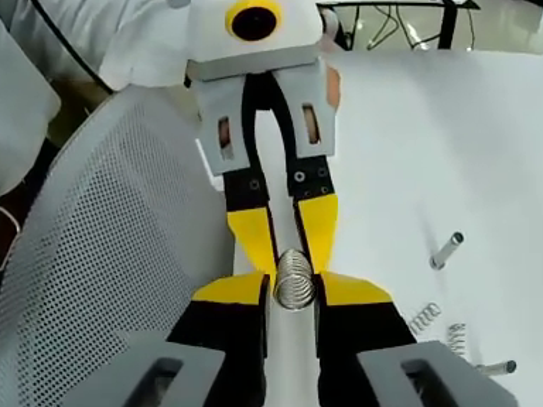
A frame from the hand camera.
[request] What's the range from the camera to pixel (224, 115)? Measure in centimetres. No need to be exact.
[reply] 16 centimetres.
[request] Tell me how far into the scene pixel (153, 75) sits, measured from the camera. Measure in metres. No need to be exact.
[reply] 0.23 metres.
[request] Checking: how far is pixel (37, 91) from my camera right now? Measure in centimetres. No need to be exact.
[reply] 17 centimetres.
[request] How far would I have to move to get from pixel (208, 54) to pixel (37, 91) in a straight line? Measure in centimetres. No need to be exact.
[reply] 16 centimetres.
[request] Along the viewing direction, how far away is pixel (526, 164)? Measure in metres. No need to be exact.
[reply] 0.31 metres.
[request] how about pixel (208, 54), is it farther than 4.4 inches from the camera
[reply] Yes.
